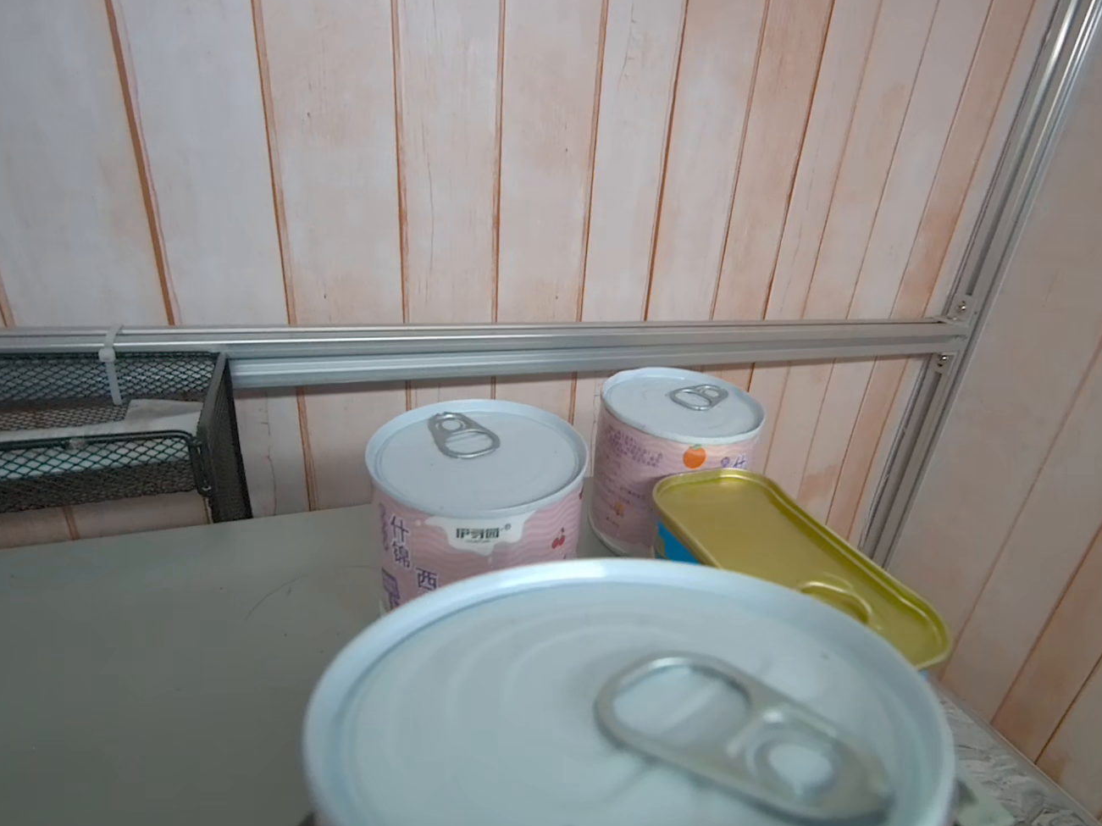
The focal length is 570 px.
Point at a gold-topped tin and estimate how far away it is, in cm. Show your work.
Pixel: (781, 553)
Endpoints: (653, 491), (939, 616)
Size in pixels = √((939 − 653)² + (616 − 491)²) = 312 px
Actual size ≈ 9.8 cm
Distance from the camera = focal length × actual size ÷ size in pixels = 570 × 9.8 ÷ 312 = 17.9 cm
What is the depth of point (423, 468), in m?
0.190
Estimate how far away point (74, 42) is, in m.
0.292
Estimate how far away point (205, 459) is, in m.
0.253
